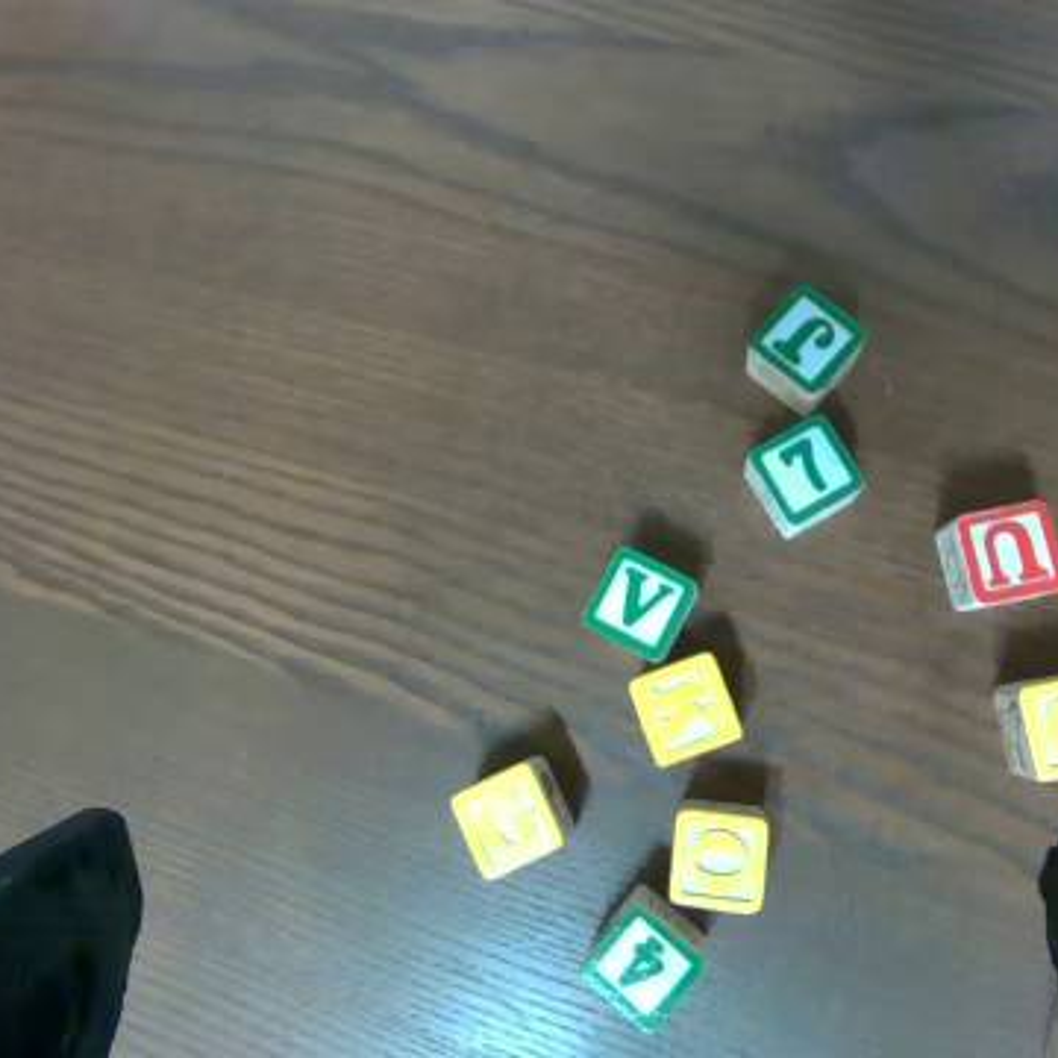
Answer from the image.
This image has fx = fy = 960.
Pushing the yellow-topped end cube at 506,809 in a straight line until it touches the green cube at 800,468: which way does the yellow-topped end cube at 506,809 travel in the camera's view, left or right?
a) right
b) left
a
If the arm on the image's left takes whichever of the two is further left, which does it take, the green cube at 800,468 or the yellow-topped end cube at 506,809?
a) the yellow-topped end cube
b) the green cube
a
